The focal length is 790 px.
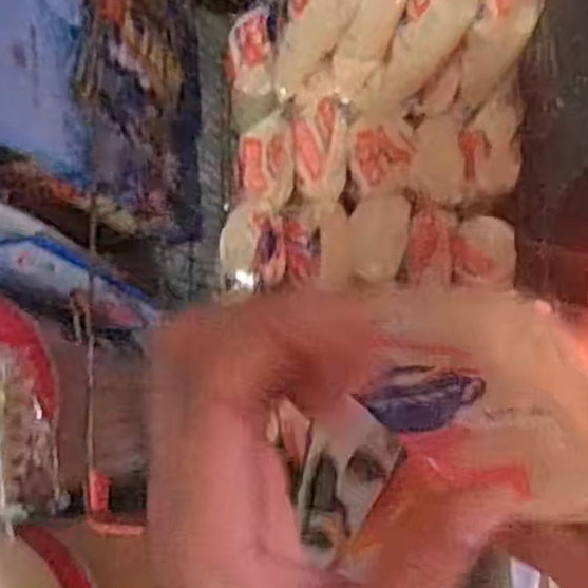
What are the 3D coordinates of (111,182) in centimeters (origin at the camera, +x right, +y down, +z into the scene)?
(-13.2, -7.9, 64.8)

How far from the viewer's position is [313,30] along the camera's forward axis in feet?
2.103

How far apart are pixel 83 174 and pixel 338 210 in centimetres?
19.3

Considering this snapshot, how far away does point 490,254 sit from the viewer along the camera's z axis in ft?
1.995

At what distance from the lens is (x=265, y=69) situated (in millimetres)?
695

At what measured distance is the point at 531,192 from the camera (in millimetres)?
742

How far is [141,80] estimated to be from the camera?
70.5 centimetres

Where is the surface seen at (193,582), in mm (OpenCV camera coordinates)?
(-22, 65, 176)

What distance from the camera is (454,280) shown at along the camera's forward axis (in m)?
0.617

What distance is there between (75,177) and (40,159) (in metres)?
0.042

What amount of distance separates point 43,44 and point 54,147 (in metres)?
0.063

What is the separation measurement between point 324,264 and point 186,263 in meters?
0.179

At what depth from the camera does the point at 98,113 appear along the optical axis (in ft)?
2.083

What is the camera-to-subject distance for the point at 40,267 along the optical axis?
2.022ft

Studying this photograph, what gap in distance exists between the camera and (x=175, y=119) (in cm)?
76.4

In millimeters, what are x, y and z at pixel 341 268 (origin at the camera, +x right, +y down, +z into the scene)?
(41, -18, 658)

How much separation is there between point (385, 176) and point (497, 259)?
0.396 feet

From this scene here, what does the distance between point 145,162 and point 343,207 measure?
0.168 metres
